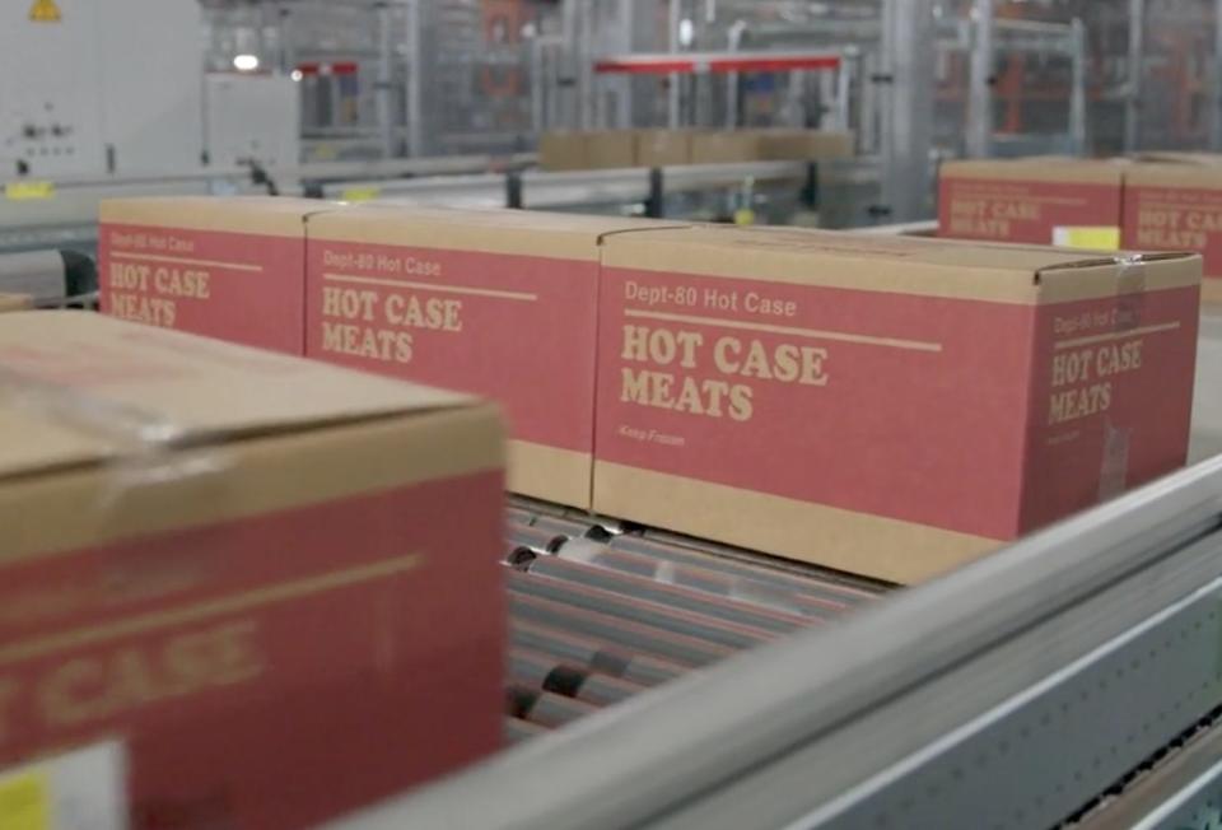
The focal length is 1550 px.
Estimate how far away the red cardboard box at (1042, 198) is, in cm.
301.0
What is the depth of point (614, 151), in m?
5.78
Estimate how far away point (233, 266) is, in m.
1.72
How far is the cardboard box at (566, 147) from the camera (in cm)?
592.6
